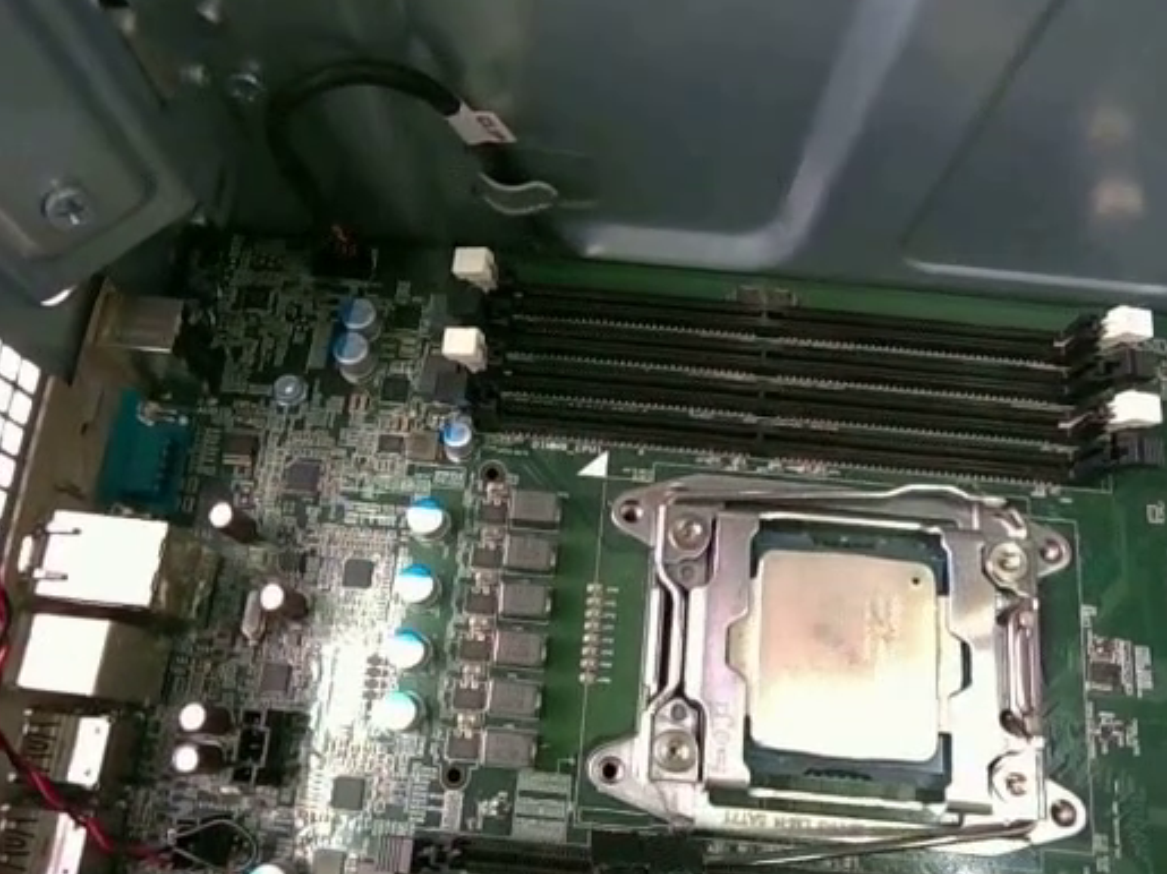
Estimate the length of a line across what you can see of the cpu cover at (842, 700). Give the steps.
True size ≈ 7.4 cm
Opposite edges: (831, 839), (859, 491)
Size in pixels = √((859 − 831)² + (839 − 491)²) = 349 px
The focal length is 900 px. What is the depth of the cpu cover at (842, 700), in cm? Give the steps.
Distance from the camera = focal length × true size / size in pixels = 900 × 7.4 / 349 = 19.1 cm
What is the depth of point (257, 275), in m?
0.219
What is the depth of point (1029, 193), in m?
0.182
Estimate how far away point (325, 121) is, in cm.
18.1
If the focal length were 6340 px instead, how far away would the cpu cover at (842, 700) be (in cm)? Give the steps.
Distance from the camera = focal length × true size / size in pixels = 6340 × 7.4 / 349 = 134.4 cm
